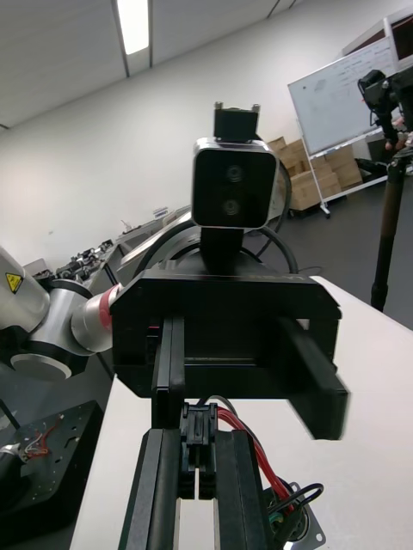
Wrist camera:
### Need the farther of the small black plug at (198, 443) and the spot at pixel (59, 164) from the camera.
the spot at pixel (59, 164)

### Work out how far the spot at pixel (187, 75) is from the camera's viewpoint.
4.61m

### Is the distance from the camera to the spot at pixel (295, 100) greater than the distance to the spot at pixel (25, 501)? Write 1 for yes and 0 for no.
1

